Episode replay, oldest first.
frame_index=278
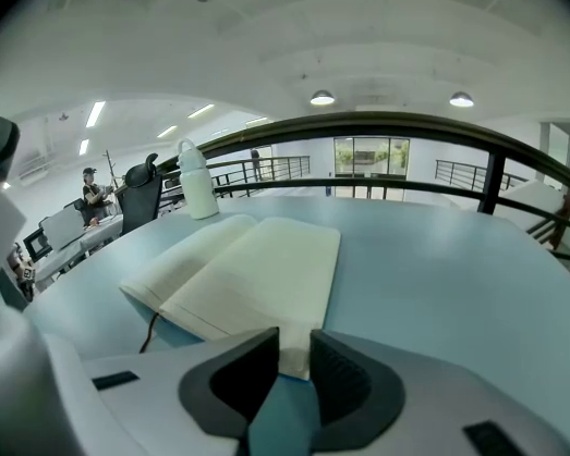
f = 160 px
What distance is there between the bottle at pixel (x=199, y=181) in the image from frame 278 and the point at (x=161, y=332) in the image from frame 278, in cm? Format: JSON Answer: {"estimate_cm": 38.4}
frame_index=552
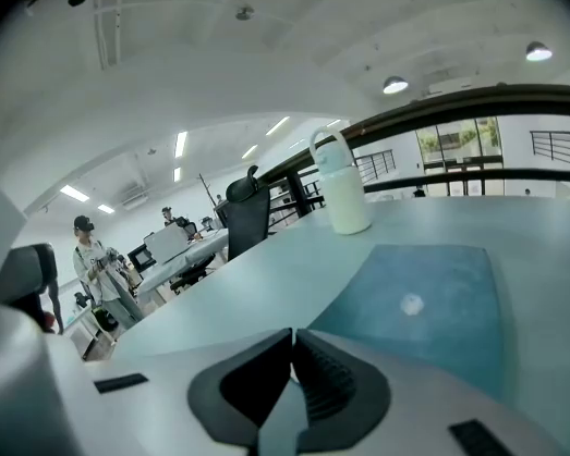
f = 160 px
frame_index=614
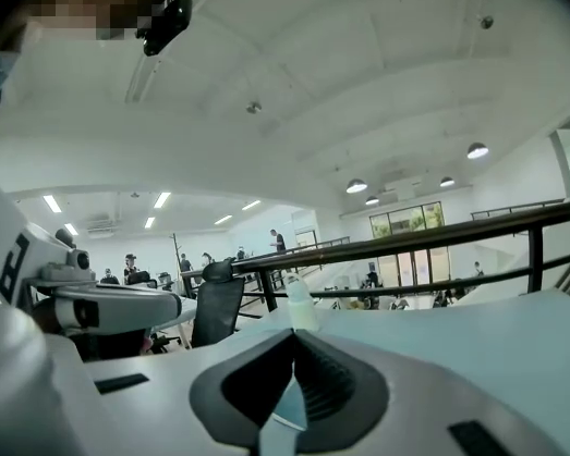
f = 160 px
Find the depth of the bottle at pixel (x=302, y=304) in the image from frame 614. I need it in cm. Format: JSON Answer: {"estimate_cm": 45.9}
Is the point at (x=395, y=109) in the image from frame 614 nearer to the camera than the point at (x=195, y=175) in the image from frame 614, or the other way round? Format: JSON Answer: {"estimate": "point at (x=195, y=175) in the image from frame 614"}
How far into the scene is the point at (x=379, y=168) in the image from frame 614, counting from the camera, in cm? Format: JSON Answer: {"estimate_cm": 499.5}
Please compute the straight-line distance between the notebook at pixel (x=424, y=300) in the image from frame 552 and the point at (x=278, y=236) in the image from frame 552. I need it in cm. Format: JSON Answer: {"estimate_cm": 44.8}
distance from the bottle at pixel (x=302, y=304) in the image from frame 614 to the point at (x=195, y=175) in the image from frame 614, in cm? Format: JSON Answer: {"estimate_cm": 266.6}
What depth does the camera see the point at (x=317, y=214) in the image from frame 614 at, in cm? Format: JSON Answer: {"estimate_cm": 549.5}
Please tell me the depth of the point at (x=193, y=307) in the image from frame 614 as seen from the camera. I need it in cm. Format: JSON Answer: {"estimate_cm": 112.9}
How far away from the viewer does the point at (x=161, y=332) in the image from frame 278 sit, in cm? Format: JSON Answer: {"estimate_cm": 11.2}
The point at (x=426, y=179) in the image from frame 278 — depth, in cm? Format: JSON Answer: {"estimate_cm": 498.0}
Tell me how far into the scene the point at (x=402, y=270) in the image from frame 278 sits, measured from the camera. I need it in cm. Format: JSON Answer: {"estimate_cm": 15.8}
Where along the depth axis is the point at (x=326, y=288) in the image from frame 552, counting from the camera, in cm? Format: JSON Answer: {"estimate_cm": 19.6}
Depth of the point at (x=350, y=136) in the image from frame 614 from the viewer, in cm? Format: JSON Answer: {"estimate_cm": 371.6}
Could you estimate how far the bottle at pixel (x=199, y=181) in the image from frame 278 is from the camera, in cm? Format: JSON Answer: {"estimate_cm": 41.0}
